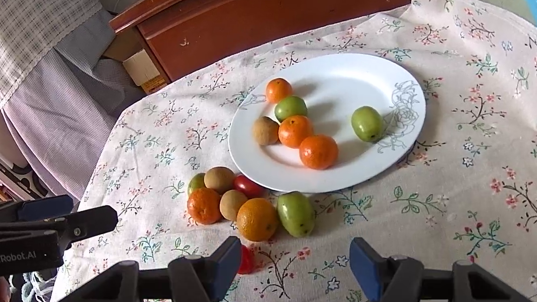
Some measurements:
<question>Can you tell me which is farther away, the white plate or the brown fruit at (233, 200)?</question>
<answer>white plate</answer>
<question>Guess how far the green fruit at (297, 213) is from the lens. (in centimeters) Digits only.</question>
<answer>22.2</answer>
<question>Determine the physical width of the green fruit at (297, 213). (in centimeters) Digits only.</question>
<answer>2.6</answer>
<question>Between the white plate at (335, 85) and the green fruit at (297, 213), how far is it, in centimeters? Digits only.</question>
<answer>17.8</answer>
<question>Where along the depth axis is the orange at (258, 220), counting from the camera, in centimeters? Digits only.</question>
<answer>23.0</answer>
